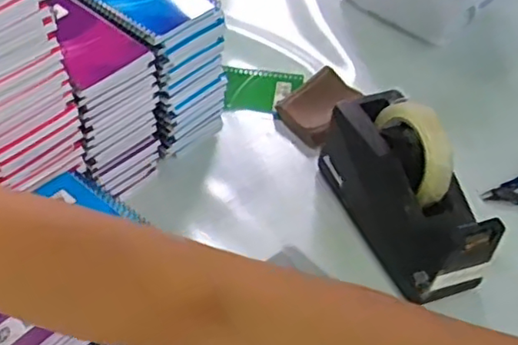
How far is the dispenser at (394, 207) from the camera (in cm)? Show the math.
Opposite edges: (348, 100), (472, 289)
True size ≈ 21.6 cm
Apparent size = √((472 − 348)² + (289 − 100)²) = 226 px
Focal length ≈ 580 px
Depth = focal length × true size ÷ apparent size = 580 × 21.6 ÷ 226 = 55.4 cm
